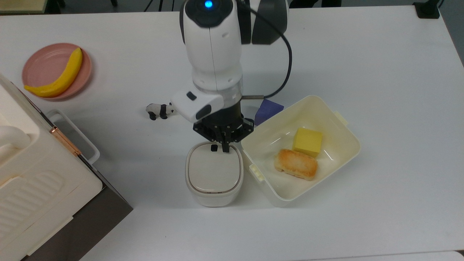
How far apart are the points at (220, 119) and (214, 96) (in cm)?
7.3
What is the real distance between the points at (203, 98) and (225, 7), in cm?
15.2
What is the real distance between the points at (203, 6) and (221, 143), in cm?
32.2
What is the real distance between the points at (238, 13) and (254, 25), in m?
0.032
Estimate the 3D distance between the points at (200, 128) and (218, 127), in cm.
4.3
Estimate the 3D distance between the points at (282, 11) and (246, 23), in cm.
6.1
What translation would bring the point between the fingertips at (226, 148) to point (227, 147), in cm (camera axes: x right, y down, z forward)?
0.3, -0.3, -2.3
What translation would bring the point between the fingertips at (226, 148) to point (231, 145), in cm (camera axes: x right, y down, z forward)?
1.1, -0.9, -2.3
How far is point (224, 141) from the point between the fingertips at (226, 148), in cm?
2.9
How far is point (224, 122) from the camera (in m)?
0.606
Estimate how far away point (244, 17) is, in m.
0.523
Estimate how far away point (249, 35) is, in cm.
54.5
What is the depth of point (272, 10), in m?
0.517
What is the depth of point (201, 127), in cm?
67.5
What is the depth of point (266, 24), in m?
0.528
